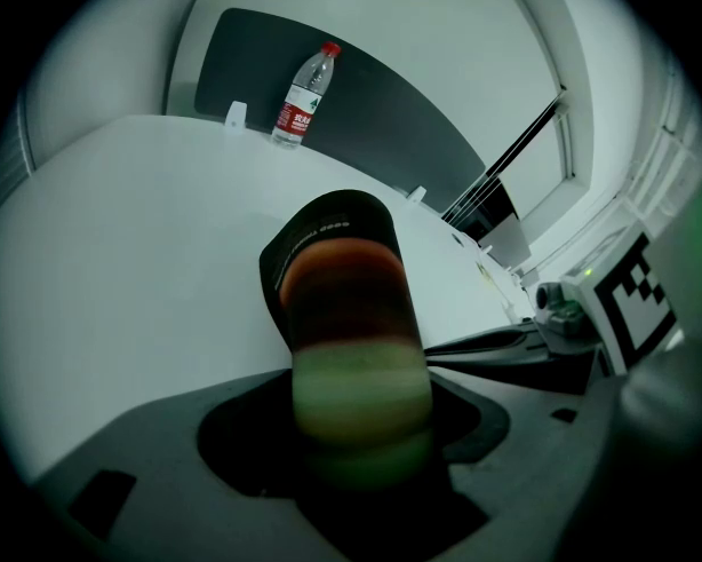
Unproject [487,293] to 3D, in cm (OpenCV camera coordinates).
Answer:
(40.7, 3.8, 42.7)

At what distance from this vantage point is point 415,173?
0.445m

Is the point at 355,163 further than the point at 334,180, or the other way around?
the point at 355,163

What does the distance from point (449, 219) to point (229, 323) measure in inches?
49.39

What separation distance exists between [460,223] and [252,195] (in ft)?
4.263

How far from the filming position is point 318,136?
337 mm

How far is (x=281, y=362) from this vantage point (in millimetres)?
108

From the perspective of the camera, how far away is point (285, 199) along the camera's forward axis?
205 millimetres

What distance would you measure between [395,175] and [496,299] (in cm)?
51.0

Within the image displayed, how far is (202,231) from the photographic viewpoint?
0.413ft

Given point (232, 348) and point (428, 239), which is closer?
point (232, 348)

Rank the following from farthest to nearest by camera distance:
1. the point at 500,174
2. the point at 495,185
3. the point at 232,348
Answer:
1. the point at 495,185
2. the point at 500,174
3. the point at 232,348

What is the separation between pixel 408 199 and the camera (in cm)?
50.8

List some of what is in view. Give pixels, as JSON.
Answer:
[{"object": "dark partition panel", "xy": [390, 113]}, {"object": "water bottle", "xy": [305, 94]}]

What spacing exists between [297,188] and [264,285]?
17.7cm

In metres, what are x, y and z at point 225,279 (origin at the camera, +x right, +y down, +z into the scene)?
(-0.098, -0.001, 0.118)

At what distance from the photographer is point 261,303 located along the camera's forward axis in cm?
12.3

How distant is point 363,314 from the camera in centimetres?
8.7
